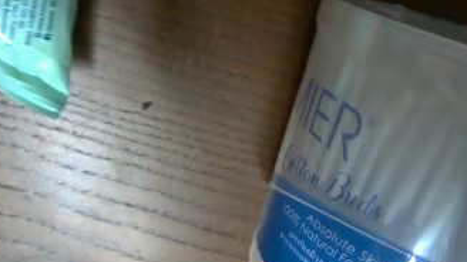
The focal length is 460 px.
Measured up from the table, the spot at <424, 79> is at 5.7 cm.
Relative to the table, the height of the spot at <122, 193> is 0.0 cm.
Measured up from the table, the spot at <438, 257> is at 6.5 cm.
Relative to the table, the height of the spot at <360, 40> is 4.6 cm.
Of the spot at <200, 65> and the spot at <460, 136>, the spot at <460, 136> is higher.
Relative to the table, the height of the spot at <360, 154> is 5.3 cm.
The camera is 15.4 cm above the table.
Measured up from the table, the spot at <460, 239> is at 6.6 cm.
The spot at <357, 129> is 5.2 cm above the table.
